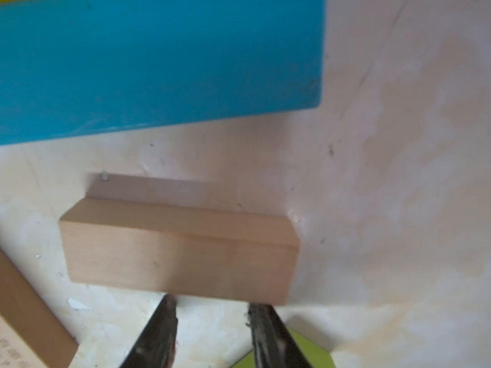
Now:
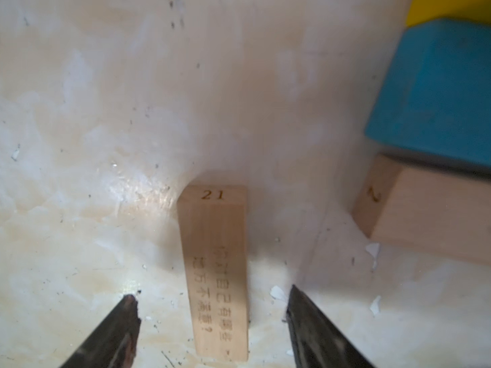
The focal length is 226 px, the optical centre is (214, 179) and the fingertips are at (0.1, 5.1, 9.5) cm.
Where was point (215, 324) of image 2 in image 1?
[6, 356]
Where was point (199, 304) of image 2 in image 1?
out of view
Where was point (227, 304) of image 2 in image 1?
out of view
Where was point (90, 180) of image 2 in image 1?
out of view
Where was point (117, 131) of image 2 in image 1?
out of view
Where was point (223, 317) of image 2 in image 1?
[6, 348]
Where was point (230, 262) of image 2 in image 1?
out of view
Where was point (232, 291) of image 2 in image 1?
out of view
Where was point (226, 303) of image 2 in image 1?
out of view
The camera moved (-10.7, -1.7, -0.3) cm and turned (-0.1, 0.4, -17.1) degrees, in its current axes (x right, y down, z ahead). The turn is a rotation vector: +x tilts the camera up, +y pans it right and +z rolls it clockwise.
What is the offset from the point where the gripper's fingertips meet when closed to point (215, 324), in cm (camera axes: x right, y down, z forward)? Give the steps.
Same point in image 1: (6, 356)
Lens distortion: small
With the camera's turn undone = (6, 356) rotated by (0.1, -0.4, 17.1) degrees = (-40, 287)
Disparity in x = -40 − 215 = -255 px
Pixels from centre = -40 − 214 = -254 px
Depth = (focal length × move right − pixels from centre × move ahead) ÷ disparity = (226 × (-10.7) − (-254) × (-0.3)) ÷ (-255) = (-2418.2 − 76.2) ÷ (-255) = -2494.4 ÷ (-255) = 9.8 cm
Right of the camera ≈ 0.1 cm
Down from the camera ≈ 5.9 cm
From the fingertips = (right, down, depth) − fingertips = (0.1, 5.9, 9.8) − (0.1, 5.1, 9.5) = (0.0, 0.8, 0.3) cm
Would closing now pinch that exact spot? yes
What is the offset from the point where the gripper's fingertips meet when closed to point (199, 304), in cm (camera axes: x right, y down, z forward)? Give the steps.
Same point in image 1: out of view, so can't triangulate
Depth ≈ 9.6 cm
Right of the camera ≈ -0.6 cm
Down from the camera ≈ 5.0 cm
From the fingertips = (right, down, depth) − fingertips = (-0.6, 5.0, 9.6) − (0.1, 5.1, 9.5) = (-0.7, -0.1, 0.1) cm
Would closing now pinch that exact spot? yes
